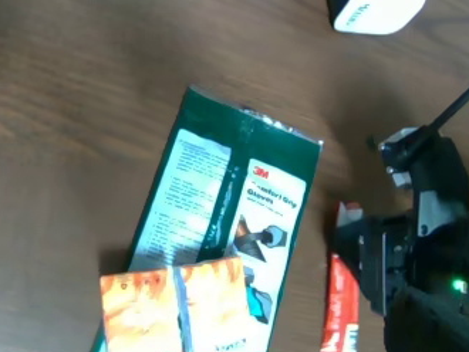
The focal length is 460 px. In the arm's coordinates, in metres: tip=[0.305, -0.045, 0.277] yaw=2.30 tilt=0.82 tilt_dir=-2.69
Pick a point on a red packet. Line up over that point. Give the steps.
Red packet: at (340, 328)
Where the gripper would land: (73, 304)
Offset right in the picture: about 0.228 m
Offset up in the picture: about -0.018 m
Picture right, in the arm's axes = (cos(yaw), sin(yaw)) = (cos(2.30), sin(2.30)) = (-0.666, 0.746)
Picture up, in the arm's axes = (-sin(yaw), cos(yaw)) = (-0.746, -0.666)
Move = offset right * picture right + offset up * picture up = 0.228 * (-0.666, 0.746) + (-0.018) * (-0.746, -0.666) = (-0.138, 0.182) m
Target = tip + move = (0.305, -0.045) + (-0.138, 0.182) = (0.167, 0.137) m
Length of the move = sqrt((-0.138)^2 + 0.182^2) = 0.228 m
Lined up before moving (within 0.02 m)? 0.228 >= 0.02, so no
